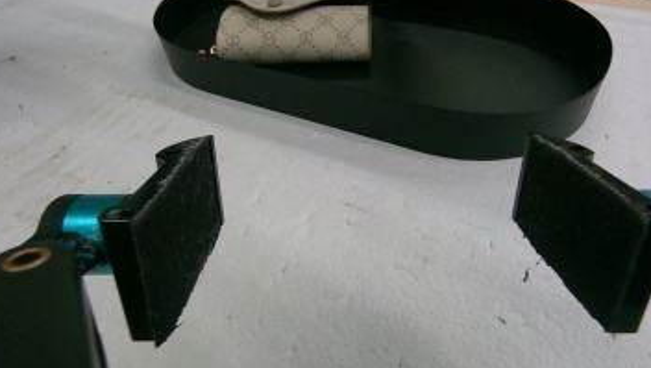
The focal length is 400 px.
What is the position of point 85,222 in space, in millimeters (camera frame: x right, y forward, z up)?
(-47, 80, -8)

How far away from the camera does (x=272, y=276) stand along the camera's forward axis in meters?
0.164

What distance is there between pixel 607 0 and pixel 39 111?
0.455 metres

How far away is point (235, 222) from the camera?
0.607ft

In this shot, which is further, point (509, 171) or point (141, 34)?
point (141, 34)

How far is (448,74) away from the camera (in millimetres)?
255

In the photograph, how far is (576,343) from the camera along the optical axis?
13.5cm

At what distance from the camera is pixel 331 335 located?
5.70 inches

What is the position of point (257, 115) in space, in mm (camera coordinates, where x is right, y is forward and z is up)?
(-40, 240, 41)

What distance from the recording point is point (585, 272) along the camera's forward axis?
0.271 feet

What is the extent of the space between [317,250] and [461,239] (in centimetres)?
6.2

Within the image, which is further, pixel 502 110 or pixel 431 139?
pixel 502 110

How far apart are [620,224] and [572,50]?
0.226 m

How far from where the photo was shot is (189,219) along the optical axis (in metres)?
0.091

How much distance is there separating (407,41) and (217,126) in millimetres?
150

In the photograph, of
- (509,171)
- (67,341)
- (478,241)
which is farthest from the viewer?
(509,171)

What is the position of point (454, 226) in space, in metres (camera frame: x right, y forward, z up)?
(0.057, 0.175, -0.019)

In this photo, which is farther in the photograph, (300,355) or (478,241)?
(478,241)

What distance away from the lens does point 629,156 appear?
0.197 m

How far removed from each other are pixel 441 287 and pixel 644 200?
9.2cm

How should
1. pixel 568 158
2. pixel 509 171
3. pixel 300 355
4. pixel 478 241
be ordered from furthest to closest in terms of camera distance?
pixel 509 171 → pixel 478 241 → pixel 300 355 → pixel 568 158

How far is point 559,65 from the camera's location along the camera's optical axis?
25.3cm

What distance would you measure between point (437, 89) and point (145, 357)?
0.206 metres
